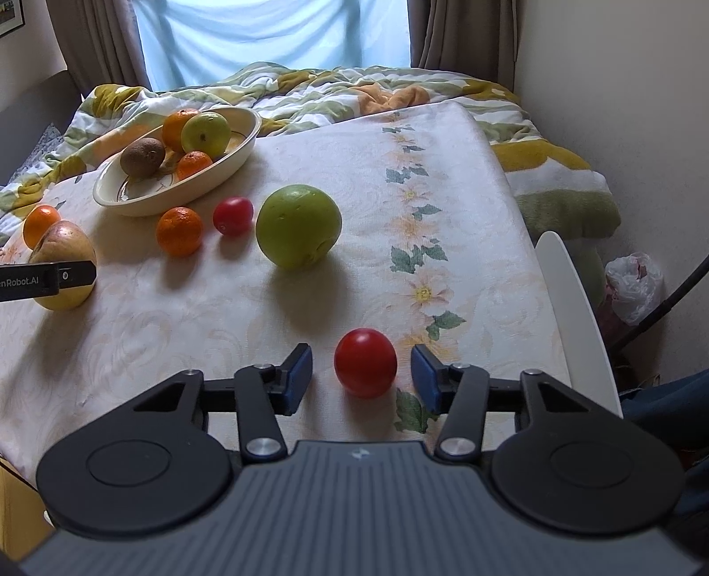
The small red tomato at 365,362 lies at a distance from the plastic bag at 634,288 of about 64.8 centimeters.
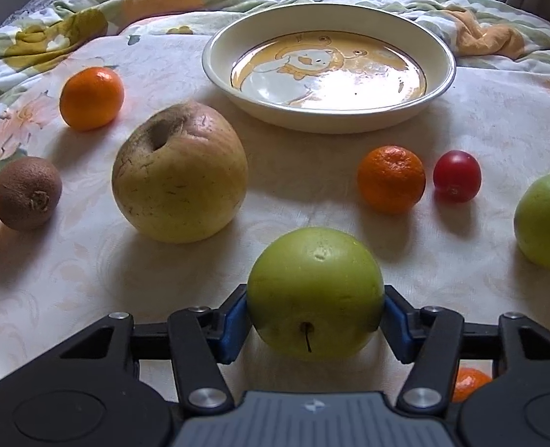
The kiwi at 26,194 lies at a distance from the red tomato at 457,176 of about 25.6 centimeters.
